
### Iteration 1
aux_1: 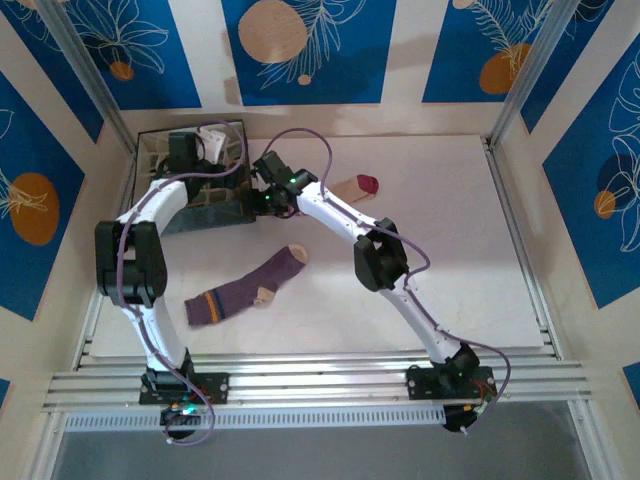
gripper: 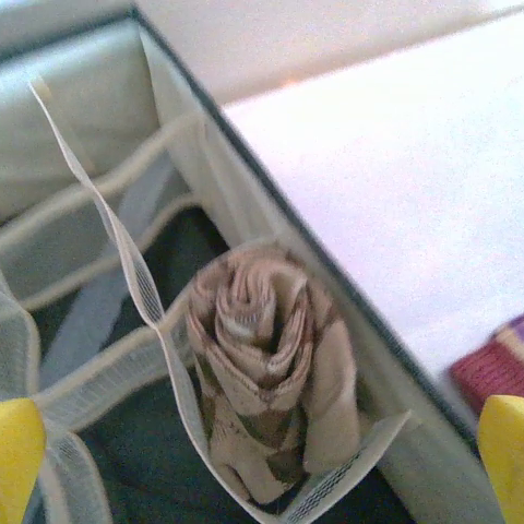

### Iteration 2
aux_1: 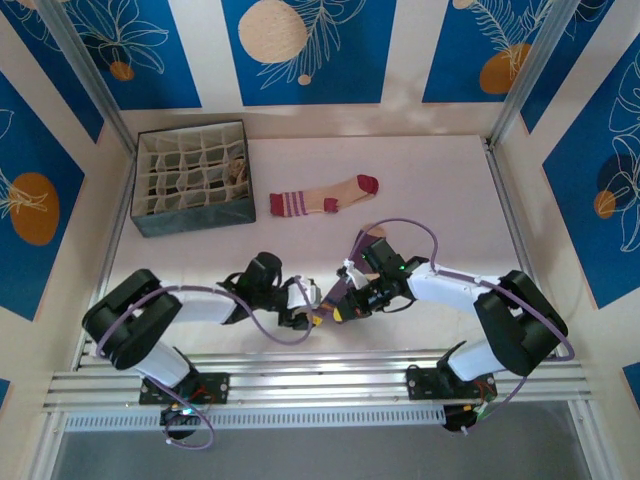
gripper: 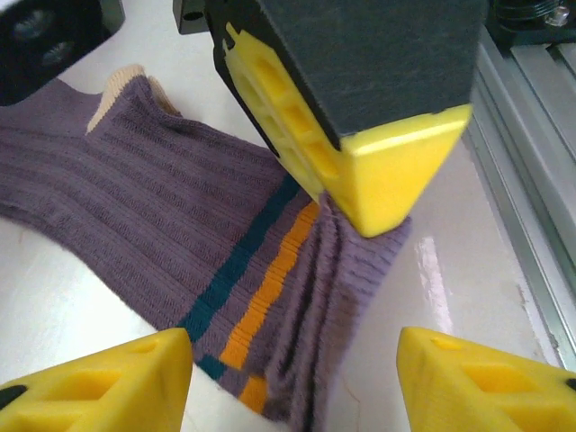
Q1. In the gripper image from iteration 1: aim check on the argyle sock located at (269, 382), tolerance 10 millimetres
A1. no

